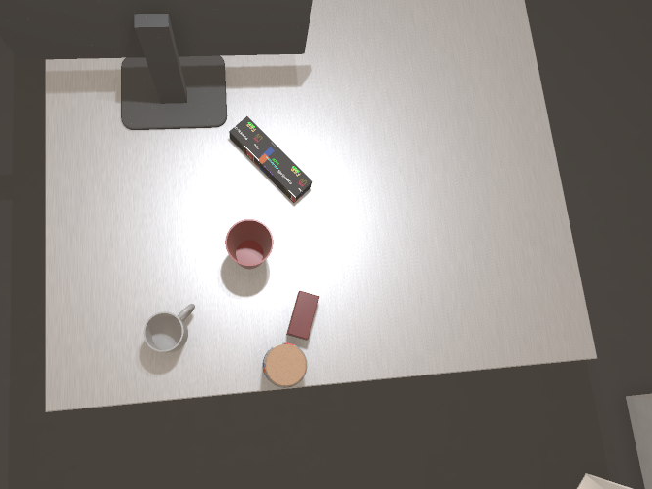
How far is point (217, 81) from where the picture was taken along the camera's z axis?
1.173 meters

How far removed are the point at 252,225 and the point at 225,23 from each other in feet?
1.177

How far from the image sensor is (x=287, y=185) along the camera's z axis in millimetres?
1114

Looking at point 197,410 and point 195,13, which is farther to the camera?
point 197,410

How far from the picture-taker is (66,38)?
3.073ft

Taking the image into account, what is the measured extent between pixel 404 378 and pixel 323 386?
0.288 m

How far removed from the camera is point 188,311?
1.046 m

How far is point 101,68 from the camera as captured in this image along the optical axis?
3.792 feet

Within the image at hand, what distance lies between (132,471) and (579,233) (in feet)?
6.014

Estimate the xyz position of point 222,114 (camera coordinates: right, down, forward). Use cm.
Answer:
(-21.9, -27.4, 115.8)

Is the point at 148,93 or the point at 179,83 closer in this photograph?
the point at 179,83

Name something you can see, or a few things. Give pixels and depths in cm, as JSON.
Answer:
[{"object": "monitor", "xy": [159, 44], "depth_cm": 93.7}, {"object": "jar", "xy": [284, 365], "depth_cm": 97.7}, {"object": "box", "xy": [270, 159], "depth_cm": 112.1}, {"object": "cup", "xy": [249, 243], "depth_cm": 111.3}]

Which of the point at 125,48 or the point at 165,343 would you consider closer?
the point at 125,48

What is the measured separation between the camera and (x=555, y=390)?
6.688 ft

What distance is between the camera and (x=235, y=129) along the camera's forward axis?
1.125 meters

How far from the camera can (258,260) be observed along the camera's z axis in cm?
110.8

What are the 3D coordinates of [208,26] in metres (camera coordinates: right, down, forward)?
(-0.204, -0.377, 0.946)
